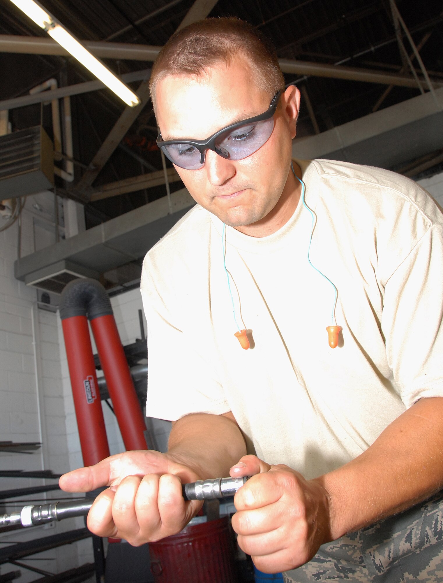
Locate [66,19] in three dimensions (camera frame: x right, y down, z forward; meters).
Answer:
(-1.56, -2.74, 4.32)

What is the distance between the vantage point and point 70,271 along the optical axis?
4.34 m

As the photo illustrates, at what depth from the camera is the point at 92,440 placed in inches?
139

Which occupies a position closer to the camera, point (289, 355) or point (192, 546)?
point (289, 355)

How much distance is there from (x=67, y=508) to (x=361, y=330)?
2.59 feet

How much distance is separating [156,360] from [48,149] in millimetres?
3151

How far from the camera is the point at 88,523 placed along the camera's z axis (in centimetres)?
76

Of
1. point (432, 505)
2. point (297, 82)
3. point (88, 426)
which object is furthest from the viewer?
point (297, 82)

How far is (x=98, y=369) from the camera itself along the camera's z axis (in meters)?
4.17

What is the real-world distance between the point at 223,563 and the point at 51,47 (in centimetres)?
374

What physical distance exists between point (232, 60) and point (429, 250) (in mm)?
655

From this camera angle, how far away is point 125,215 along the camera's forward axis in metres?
4.11

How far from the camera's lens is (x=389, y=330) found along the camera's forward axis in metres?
1.08

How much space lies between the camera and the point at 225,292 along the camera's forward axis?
128 cm

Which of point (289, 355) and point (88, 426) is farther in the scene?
point (88, 426)

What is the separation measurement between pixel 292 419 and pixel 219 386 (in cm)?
24

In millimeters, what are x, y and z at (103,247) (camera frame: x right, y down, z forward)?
(-1166, -438, 4230)

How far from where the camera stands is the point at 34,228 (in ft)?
16.6

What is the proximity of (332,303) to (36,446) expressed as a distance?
3.79m

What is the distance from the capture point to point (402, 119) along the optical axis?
3.41 meters

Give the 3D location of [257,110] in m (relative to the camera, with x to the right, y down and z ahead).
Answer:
(0.09, -0.44, 1.04)

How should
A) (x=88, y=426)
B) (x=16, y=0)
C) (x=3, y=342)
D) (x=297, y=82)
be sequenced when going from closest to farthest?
(x=16, y=0) → (x=88, y=426) → (x=3, y=342) → (x=297, y=82)

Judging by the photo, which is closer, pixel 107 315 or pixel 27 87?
pixel 107 315
